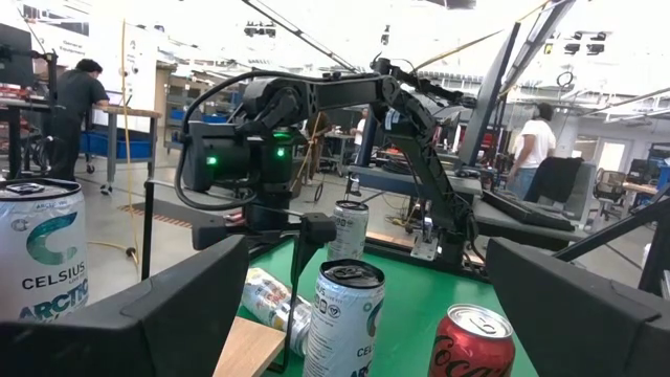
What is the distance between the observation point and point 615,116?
175.39 inches

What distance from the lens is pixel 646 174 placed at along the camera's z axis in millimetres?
4379

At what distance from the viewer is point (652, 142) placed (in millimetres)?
4370

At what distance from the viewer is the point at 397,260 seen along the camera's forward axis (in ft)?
2.516

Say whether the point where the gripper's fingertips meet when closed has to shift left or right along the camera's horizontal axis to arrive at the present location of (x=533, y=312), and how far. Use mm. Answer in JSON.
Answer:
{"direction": "right", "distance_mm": 40}

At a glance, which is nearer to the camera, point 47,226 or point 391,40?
point 47,226

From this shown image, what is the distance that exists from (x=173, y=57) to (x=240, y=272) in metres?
5.853

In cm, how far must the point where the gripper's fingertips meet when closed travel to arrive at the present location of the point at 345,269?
17.7

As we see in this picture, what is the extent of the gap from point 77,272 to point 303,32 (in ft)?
17.259

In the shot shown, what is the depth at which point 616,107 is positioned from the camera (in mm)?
4426

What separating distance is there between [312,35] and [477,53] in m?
2.357

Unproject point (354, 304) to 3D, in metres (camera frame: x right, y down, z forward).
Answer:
(0.012, 0.084, 0.253)

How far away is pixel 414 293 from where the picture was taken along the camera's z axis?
23.96 inches

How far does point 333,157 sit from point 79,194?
5206mm

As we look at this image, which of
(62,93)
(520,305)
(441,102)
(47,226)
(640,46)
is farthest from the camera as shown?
(640,46)

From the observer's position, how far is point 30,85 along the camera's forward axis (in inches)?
116.89

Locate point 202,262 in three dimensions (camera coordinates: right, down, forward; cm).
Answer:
(-3.4, 1.7, 8.4)

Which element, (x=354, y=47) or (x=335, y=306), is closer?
(x=335, y=306)

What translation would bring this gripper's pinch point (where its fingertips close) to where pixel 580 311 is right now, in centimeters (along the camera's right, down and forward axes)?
(4.2, 0.6, -3.8)

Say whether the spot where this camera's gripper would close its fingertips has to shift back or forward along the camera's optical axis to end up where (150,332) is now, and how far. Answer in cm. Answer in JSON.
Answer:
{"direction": "back", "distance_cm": 5.1}

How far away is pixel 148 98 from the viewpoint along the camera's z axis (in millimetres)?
4849

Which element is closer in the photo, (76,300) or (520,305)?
(520,305)

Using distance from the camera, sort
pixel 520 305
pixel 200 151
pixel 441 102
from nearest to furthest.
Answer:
1. pixel 520 305
2. pixel 200 151
3. pixel 441 102

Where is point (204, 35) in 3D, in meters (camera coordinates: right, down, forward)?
(-1.985, -2.342, 5.022)

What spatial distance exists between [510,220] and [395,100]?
77.5cm

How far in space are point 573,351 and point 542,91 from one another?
5.544m

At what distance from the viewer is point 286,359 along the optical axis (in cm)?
36.9
